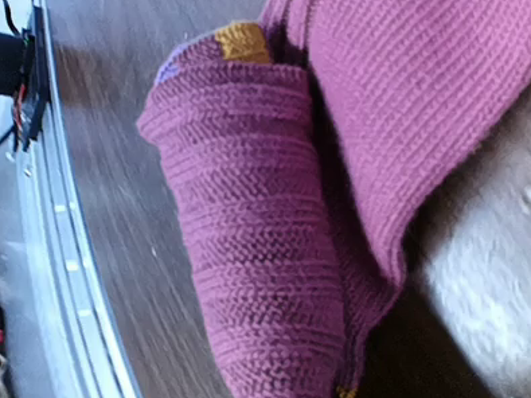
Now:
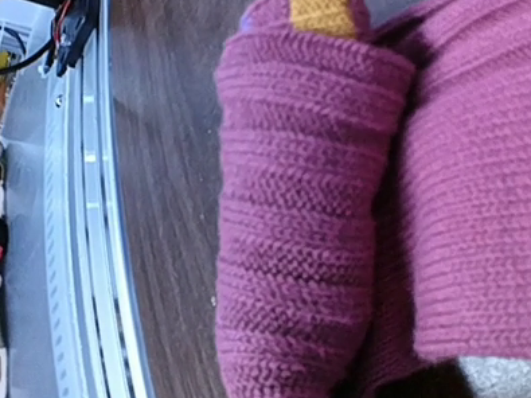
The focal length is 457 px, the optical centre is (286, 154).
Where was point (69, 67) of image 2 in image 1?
[32, 141]
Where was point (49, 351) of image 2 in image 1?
[51, 392]
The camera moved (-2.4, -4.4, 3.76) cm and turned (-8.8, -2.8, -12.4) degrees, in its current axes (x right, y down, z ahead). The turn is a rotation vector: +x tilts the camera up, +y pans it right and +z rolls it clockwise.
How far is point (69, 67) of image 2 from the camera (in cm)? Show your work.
Match in image 1: (32, 141)
Lens distortion: too large to triangulate
Depth by eye: about 32.2 cm
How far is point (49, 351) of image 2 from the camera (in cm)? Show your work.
Match in image 1: (51, 392)
Lens distortion: too large to triangulate
Depth by eye: about 26.2 cm
